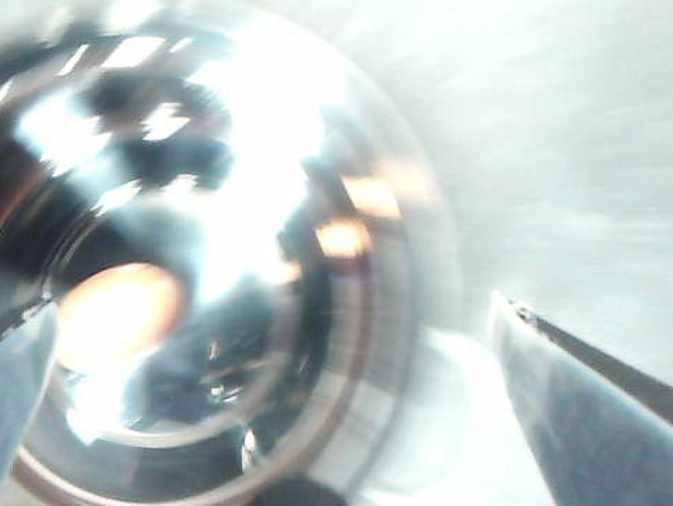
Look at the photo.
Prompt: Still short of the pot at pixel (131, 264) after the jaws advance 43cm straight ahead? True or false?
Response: False.

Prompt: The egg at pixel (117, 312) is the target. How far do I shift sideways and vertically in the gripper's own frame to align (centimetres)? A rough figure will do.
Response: Aligning the claw with the egg at pixel (117, 312) in the gripper's frame takes 9cm to the left and 11cm down.

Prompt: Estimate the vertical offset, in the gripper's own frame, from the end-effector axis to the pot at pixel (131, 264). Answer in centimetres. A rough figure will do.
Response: The up/down move of the end effector in its own frame that lines it up with the pot at pixel (131, 264) is 9cm down.

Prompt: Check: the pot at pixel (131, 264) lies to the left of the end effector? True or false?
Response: True.

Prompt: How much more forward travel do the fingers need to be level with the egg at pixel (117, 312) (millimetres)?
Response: The approach depth from the fingertips to the egg at pixel (117, 312) is about 183mm.

